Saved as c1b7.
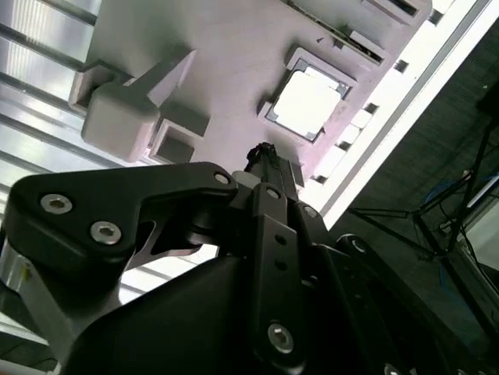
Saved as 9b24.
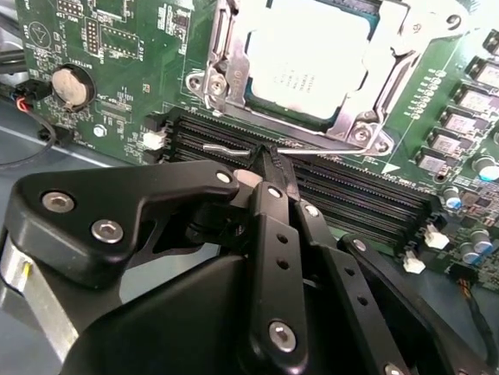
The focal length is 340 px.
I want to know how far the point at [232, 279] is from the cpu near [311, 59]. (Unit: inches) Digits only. 3.9
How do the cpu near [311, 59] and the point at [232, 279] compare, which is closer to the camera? point at [232, 279]
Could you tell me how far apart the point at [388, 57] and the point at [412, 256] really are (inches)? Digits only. 4.0
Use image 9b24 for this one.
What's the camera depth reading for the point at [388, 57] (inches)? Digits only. 5.3
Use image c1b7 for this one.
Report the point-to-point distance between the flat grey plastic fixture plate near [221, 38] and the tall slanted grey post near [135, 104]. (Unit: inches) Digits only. 5.5
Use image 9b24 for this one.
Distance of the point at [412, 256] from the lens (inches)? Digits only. 7.1
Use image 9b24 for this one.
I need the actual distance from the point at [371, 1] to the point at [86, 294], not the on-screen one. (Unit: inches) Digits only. 5.2
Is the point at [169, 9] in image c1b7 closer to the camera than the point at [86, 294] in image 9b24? No
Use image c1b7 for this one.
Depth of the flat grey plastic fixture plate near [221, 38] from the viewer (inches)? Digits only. 10.4
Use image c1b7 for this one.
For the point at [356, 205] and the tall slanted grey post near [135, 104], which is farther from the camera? point at [356, 205]
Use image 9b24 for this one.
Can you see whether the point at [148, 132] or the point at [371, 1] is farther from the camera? point at [148, 132]
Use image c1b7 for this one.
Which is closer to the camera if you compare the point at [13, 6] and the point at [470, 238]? point at [13, 6]
